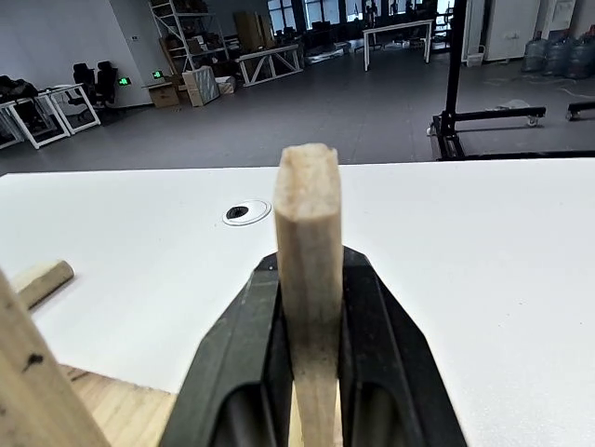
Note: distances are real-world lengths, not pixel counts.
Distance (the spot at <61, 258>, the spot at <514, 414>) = 395mm.
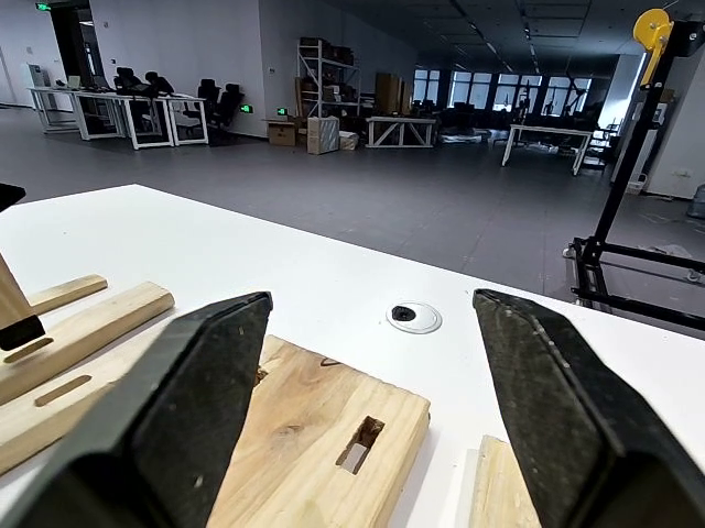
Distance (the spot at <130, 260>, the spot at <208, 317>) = 459mm.
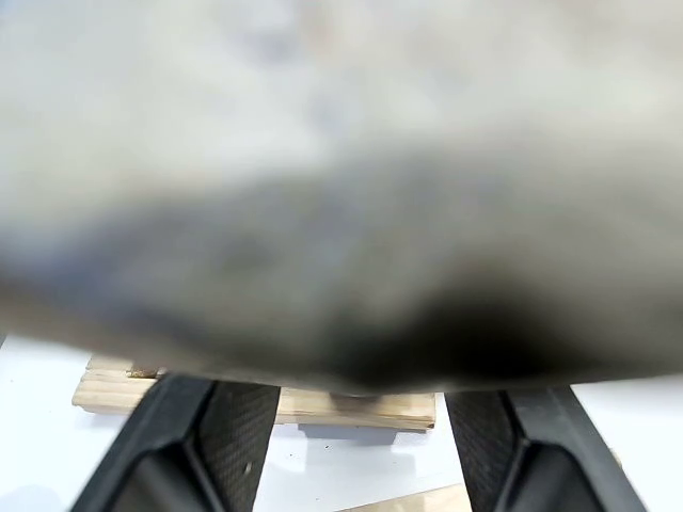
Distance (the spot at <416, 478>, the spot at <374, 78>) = 201mm.
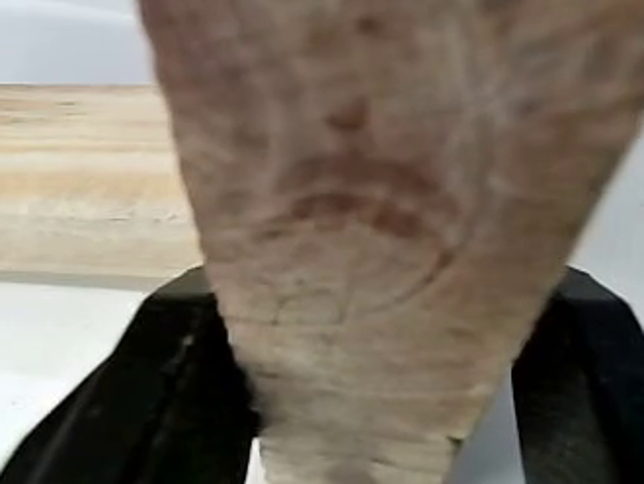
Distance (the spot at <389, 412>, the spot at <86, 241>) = 79mm.
